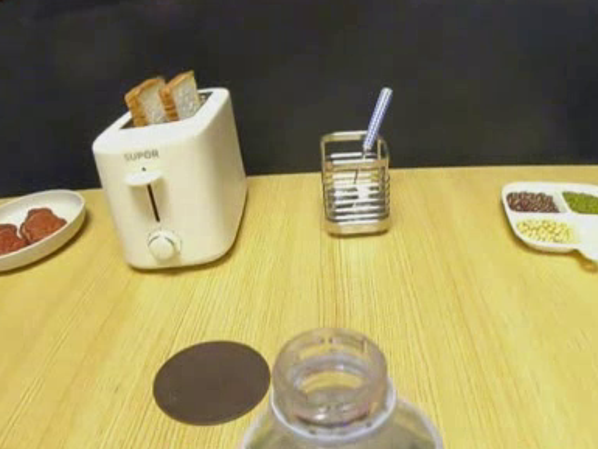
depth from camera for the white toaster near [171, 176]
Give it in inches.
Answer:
18.1 inches from the camera.
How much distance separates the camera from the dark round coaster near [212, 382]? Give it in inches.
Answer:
Estimated at 14.0 inches.
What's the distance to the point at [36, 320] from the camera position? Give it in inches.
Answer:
That's 17.5 inches.
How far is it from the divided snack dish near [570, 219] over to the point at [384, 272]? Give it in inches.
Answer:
Estimated: 9.0 inches.
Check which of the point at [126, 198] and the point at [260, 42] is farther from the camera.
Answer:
The more distant is the point at [260, 42].
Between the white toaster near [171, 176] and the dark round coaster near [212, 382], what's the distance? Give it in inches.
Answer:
The distance is about 8.6 inches.
